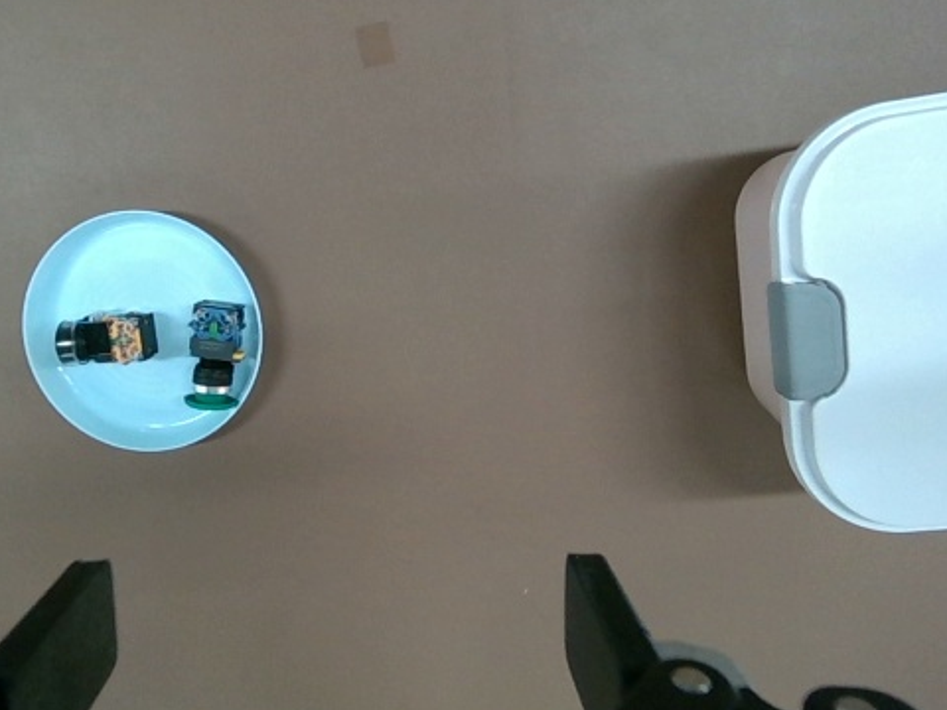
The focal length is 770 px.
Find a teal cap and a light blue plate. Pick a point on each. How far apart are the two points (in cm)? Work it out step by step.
Teal cap: pixel (216, 350), depth: about 55.8 cm
Light blue plate: pixel (133, 255), depth: about 58.0 cm
Gap in the image plane: about 9.8 cm
Depth gap = 58.0 - 55.8 = 2.2 cm
Total distance = sqrt(gap in the image plane^2 + depth gap^2) = sqrt(9.8^2 + 2.2^2) = 10.0 cm
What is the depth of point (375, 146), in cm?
55.8
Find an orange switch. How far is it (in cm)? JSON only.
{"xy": [105, 340], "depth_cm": 56.4}
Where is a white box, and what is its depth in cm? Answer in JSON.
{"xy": [910, 314], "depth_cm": 39.2}
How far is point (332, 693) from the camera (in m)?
0.620
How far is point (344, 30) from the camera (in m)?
0.548
